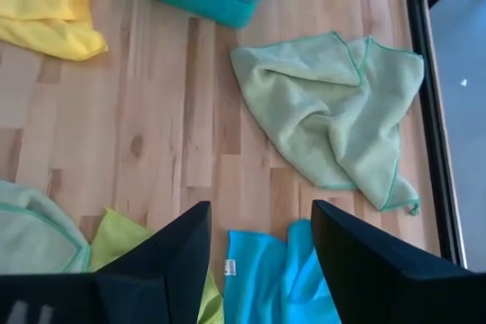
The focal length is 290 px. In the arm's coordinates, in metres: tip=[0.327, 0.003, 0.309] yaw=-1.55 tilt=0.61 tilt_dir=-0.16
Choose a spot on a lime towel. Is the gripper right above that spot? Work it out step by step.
Lime towel: at (121, 234)
Spot straight below the gripper: (217, 229)
Gap right in the image ~ -0.128 m
Gap up in the image ~ -0.008 m
Image right, in the arm's axes = (cos(yaw), sin(yaw)) = (cos(-1.55), sin(-1.55)) = (0.021, -1.000)
Image up, in the arm's axes = (-sin(yaw), cos(yaw)) = (1.000, 0.021)
Move = gap right * image right + gap up * image up = -0.128 * (0.021, -1.000) + (-0.008) * (1.000, 0.021) = (-0.011, 0.128) m
New position = tip + move = (0.327, 0.003) + (-0.011, 0.128) = (0.316, 0.131) m
Length of the move = sqrt((-0.011)**2 + 0.128**2) = 0.128 m
Lined up (within 0.02 m)? 0.128 >= 0.02, so no
